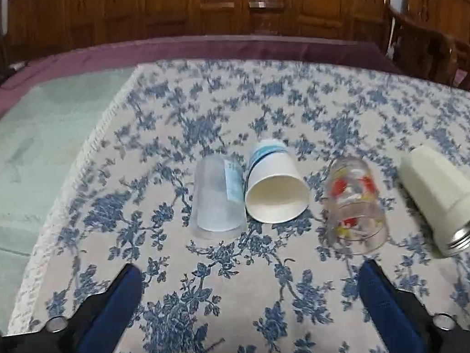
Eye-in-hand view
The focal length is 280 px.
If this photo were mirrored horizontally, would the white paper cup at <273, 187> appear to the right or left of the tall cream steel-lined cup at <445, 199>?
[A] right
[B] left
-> [A] right
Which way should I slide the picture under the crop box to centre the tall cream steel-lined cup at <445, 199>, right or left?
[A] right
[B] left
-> [B] left
